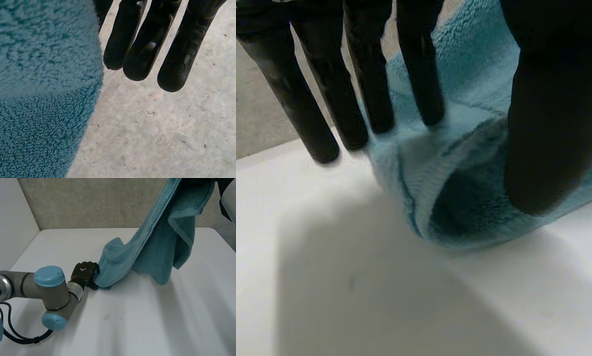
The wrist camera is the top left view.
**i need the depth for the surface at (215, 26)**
Approx. 0.760 meters.

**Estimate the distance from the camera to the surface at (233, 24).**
Approx. 0.757 meters.

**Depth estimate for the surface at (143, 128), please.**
Approx. 0.682 meters.

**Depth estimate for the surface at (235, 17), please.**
Approx. 0.762 meters.

